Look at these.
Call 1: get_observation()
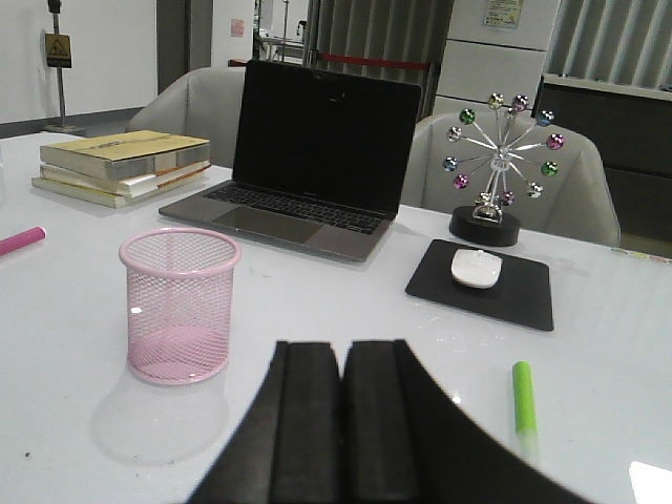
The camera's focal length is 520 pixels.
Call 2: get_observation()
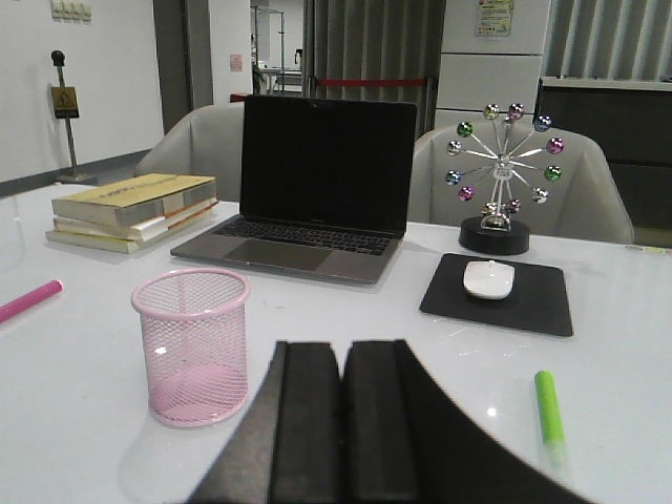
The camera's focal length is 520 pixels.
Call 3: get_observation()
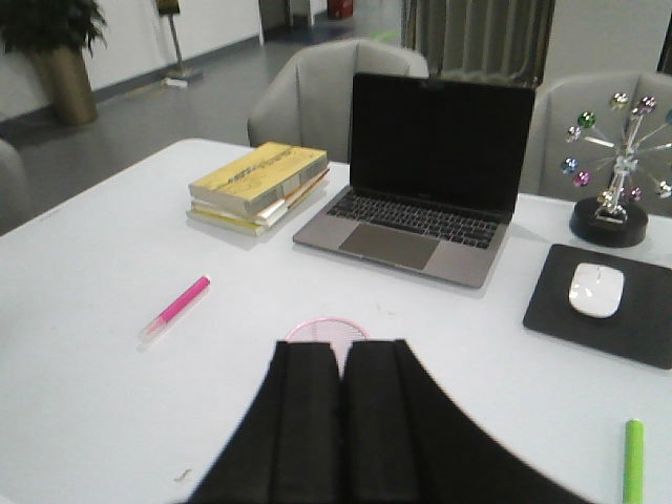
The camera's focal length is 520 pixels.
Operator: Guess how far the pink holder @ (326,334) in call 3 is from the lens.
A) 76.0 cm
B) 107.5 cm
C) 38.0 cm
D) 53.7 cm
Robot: D
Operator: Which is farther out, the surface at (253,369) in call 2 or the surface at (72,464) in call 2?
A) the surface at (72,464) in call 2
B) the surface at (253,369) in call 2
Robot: B
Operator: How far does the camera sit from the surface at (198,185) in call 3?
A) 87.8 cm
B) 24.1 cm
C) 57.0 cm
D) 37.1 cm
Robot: A
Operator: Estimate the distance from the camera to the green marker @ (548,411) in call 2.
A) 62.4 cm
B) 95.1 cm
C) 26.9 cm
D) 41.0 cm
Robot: D
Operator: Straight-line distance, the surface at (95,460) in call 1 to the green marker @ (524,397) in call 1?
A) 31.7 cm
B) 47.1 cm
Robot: A
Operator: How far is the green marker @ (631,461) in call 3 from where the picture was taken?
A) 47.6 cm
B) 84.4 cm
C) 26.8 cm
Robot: A
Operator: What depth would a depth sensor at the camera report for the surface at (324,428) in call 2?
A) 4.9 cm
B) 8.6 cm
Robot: B
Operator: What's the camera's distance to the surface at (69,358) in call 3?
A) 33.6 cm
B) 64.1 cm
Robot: B
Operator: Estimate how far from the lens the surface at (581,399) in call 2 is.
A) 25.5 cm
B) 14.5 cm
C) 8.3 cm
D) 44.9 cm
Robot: D
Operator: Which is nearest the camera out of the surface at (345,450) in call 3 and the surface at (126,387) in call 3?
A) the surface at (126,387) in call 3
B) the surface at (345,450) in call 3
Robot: B
